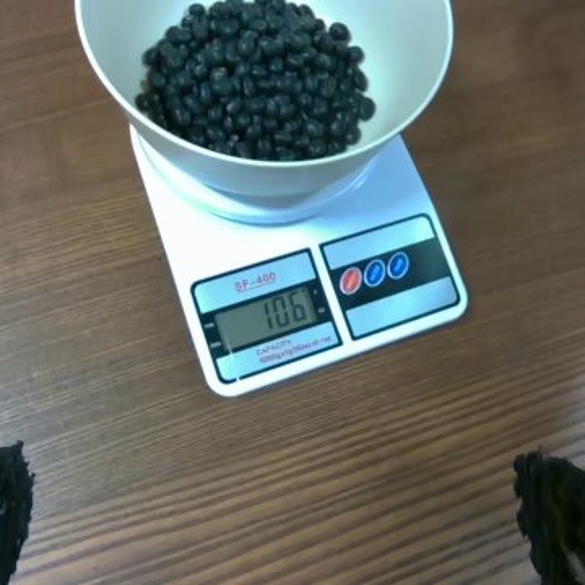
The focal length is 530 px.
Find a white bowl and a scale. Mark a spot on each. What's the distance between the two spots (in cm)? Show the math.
White bowl: at (400, 26), depth ~ 27.7 cm
Scale: at (316, 275), depth ~ 28.6 cm
Gap across the image ~ 13.8 cm
Depth gap = 28.6 - 27.7 = 0.9 cm
Total distance = sqrt(gap across the image**2 + depth gap**2) = sqrt(13.8**2 + 0.9**2) = 13.8 cm
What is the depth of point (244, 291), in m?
0.278
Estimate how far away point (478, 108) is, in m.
0.355
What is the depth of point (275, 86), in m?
0.270
